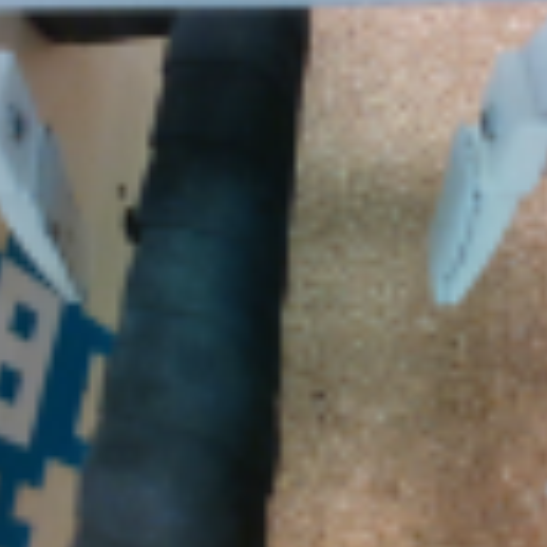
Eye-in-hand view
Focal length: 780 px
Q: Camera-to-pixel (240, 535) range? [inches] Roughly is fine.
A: About 5 inches
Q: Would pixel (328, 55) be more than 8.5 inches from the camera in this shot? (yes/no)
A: Yes
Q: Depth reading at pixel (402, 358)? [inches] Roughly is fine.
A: About 11 inches
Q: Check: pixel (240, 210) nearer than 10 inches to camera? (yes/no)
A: Yes
